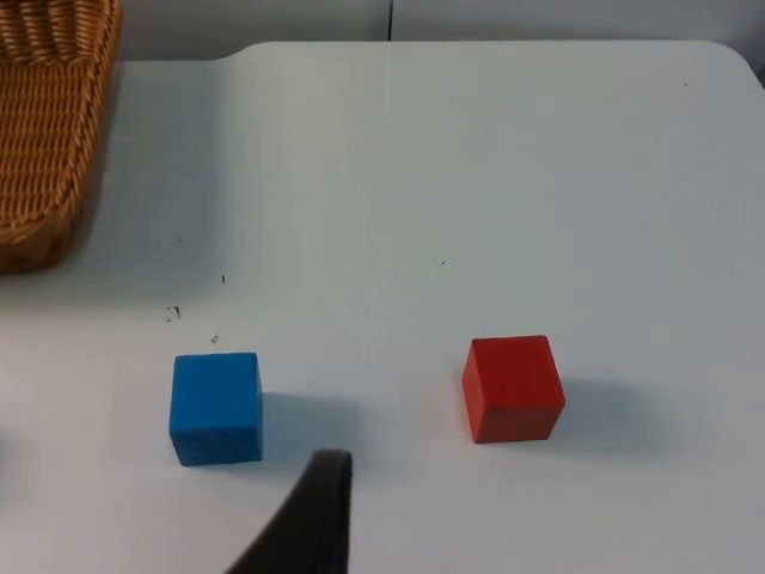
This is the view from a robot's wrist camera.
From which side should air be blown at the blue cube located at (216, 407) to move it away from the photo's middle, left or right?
Right.

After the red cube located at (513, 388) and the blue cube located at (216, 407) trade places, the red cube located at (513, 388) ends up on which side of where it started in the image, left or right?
Left.

